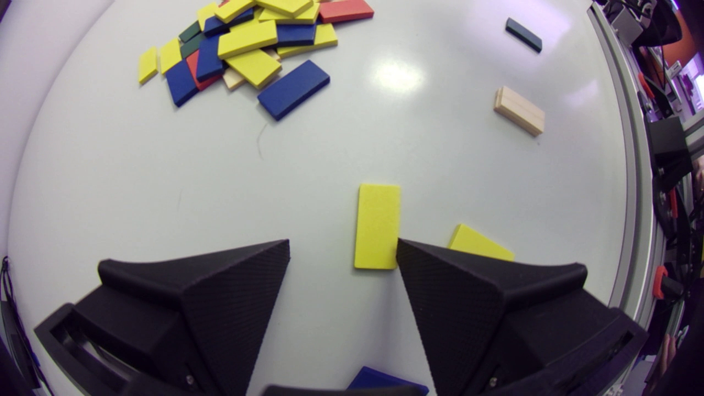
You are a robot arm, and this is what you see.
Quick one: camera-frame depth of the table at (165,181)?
5.3 inches
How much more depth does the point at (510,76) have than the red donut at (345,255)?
Red donut not found
